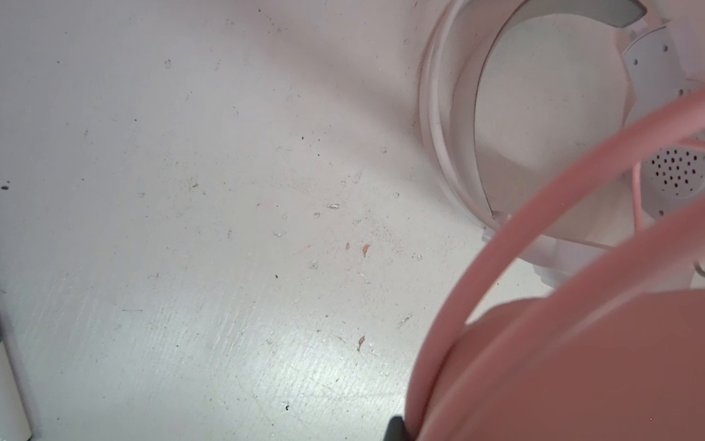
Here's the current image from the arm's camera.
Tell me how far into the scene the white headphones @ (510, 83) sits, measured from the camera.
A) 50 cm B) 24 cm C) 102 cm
B
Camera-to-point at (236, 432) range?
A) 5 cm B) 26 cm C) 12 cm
B
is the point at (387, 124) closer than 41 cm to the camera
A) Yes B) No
A
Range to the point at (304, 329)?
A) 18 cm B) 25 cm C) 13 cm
B
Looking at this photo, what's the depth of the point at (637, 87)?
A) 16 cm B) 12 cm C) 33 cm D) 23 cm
D
